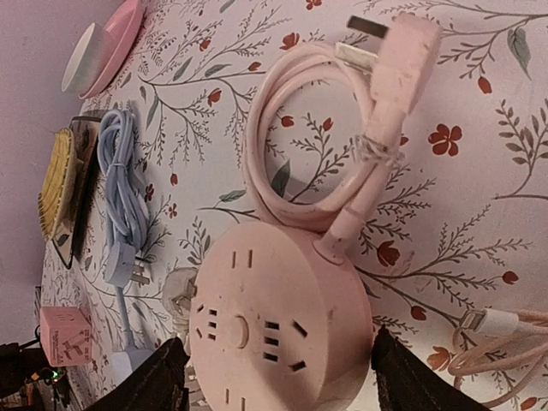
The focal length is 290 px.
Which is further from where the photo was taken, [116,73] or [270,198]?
[116,73]

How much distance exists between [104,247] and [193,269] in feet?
0.581

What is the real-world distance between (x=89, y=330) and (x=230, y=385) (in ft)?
0.981

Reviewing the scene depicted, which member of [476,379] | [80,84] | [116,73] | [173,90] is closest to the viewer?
[476,379]

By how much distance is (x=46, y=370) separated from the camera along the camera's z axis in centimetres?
35.0

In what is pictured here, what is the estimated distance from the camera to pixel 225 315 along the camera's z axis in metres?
0.111

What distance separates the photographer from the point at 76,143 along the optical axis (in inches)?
15.38

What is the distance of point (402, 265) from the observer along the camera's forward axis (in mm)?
122

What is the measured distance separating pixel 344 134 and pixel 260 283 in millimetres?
92

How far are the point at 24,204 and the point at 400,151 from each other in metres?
0.705

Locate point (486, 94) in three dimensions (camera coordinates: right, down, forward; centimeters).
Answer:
(10.2, -5.2, 10.8)

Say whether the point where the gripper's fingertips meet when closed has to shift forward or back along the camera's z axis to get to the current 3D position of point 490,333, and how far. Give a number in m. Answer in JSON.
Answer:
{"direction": "back", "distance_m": 0.026}

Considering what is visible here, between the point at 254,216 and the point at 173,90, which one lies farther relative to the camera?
the point at 173,90

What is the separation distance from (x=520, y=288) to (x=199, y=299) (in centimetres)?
14.3

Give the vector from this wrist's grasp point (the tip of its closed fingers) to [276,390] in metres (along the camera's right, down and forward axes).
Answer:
(-0.001, 0.013, -0.006)

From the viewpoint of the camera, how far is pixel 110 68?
35.5cm

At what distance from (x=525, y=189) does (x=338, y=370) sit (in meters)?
0.107

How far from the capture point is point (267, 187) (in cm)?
15.7

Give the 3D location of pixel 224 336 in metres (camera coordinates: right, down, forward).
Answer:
(-0.021, 0.054, 0.109)

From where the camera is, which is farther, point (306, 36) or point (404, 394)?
point (306, 36)

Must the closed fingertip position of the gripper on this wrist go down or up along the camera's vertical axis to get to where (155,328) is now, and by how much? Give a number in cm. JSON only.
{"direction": "down", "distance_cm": 5.2}

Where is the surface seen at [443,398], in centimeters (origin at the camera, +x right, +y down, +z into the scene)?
(4.0, 4.6, 5.1)

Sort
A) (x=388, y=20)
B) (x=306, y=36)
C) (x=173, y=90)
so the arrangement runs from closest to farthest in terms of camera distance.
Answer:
(x=388, y=20) → (x=306, y=36) → (x=173, y=90)

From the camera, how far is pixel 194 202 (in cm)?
20.9

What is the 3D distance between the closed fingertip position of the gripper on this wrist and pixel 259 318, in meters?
0.015

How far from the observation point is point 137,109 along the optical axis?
300 millimetres

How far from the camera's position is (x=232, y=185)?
0.621 ft
